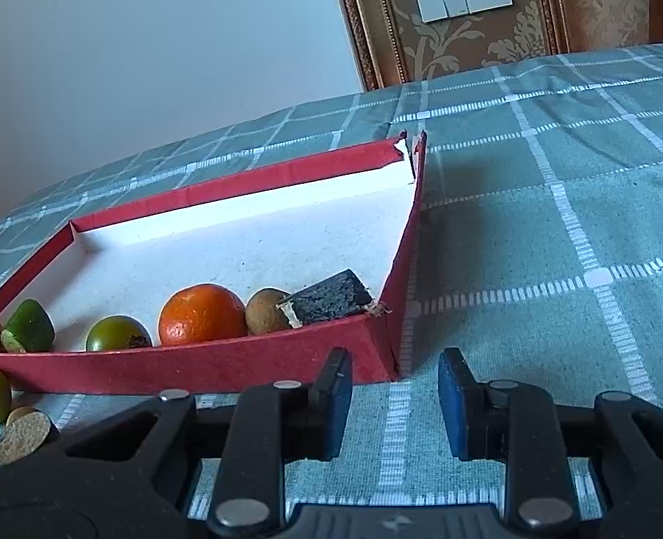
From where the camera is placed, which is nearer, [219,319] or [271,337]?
[271,337]

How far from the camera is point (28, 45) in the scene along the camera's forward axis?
0.846 metres

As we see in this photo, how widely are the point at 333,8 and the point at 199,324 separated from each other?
766 millimetres

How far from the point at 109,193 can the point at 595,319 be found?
0.584m

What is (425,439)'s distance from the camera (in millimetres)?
173

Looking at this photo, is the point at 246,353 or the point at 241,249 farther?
the point at 241,249

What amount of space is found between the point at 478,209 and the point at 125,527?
0.280 meters

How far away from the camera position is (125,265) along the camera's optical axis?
38.1 centimetres

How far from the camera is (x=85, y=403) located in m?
0.248

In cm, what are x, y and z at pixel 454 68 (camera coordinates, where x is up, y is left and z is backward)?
(35.9, -21.4, -85.6)

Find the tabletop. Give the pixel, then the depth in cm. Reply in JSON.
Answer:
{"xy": [643, 274], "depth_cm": 20.3}

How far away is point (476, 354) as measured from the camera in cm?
20.0

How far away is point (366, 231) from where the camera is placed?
1.020ft

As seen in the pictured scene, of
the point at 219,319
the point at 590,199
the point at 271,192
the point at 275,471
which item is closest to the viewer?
the point at 275,471

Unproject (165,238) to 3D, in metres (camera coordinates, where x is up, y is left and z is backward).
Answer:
(0.023, 0.134, -0.400)

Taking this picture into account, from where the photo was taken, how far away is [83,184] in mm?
725

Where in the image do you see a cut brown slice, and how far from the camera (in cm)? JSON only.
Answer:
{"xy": [23, 437], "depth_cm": 18.4}

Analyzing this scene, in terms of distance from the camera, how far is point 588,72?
0.488 meters

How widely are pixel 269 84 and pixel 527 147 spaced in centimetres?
64.8
